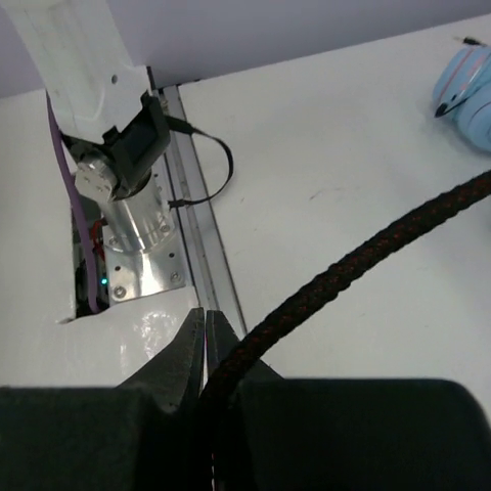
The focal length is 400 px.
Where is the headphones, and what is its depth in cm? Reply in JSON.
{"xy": [486, 102], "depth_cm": 43.3}
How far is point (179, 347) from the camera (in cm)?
10.0
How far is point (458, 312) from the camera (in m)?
0.38
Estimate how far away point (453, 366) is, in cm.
35.5
